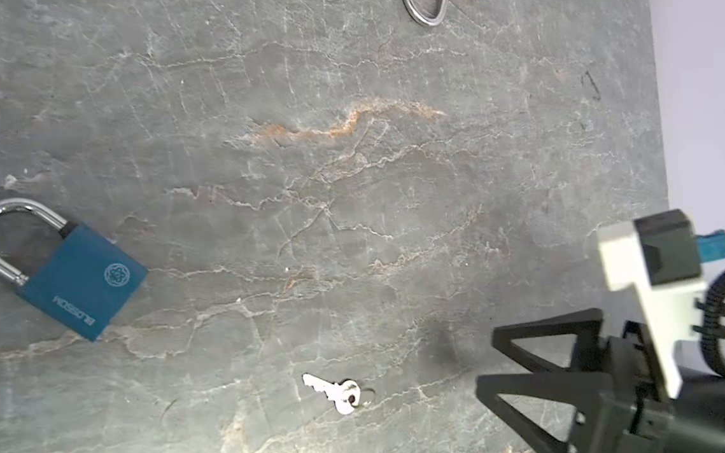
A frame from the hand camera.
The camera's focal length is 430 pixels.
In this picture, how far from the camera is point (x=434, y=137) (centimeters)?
Around 35.9 centimeters.

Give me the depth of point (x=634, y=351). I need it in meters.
Around 0.257 meters.

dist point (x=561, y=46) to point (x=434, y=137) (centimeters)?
Around 27.0 centimeters.

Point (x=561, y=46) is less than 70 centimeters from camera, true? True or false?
True.

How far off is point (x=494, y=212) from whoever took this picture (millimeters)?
Around 392 millimeters.

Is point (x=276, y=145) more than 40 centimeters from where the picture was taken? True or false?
False.

